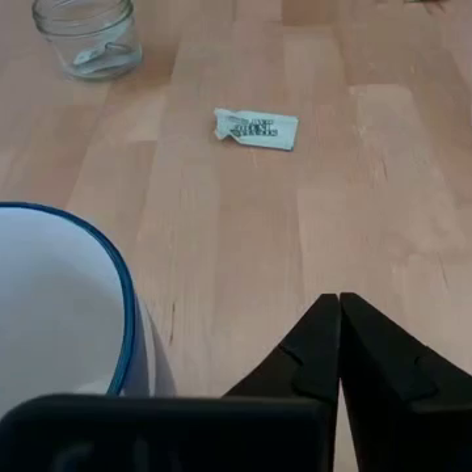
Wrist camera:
Measured end to end, the green packet at (x=264, y=130) is approximately 6cm.
The green packet at (x=264, y=130) is at a depth of 29cm.
